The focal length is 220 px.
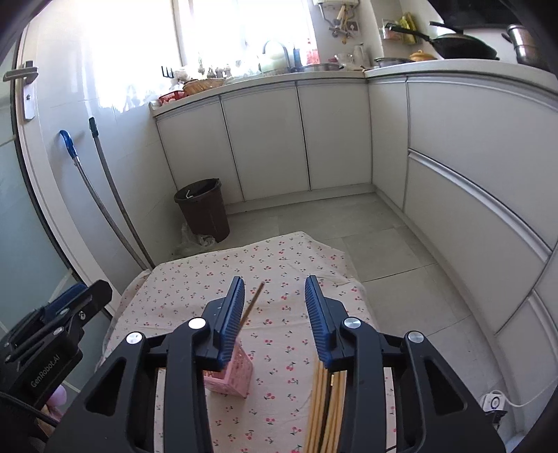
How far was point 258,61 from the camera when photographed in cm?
121.6

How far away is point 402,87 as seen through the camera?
2.027ft

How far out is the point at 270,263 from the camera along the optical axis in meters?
0.527

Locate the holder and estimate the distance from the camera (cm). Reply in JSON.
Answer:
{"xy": [231, 377], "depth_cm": 22.8}

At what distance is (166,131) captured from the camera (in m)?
1.004

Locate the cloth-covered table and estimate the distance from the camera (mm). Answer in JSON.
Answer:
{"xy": [297, 257], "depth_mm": 526}

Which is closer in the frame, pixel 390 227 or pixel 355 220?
pixel 390 227

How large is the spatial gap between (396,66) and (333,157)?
645mm

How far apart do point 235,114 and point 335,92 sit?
0.540 m

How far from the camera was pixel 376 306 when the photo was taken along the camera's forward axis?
0.642m

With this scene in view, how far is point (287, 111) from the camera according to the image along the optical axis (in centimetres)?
99.0

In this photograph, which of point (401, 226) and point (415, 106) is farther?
point (401, 226)

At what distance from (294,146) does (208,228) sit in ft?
2.067

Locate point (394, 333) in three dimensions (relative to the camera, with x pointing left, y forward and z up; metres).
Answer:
(-0.372, 0.538, -0.322)

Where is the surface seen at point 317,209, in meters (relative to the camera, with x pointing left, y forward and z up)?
(-0.246, 1.239, 0.124)

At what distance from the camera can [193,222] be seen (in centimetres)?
102.8

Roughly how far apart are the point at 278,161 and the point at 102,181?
88.4cm

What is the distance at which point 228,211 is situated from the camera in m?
1.315

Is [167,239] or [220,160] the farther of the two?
[220,160]
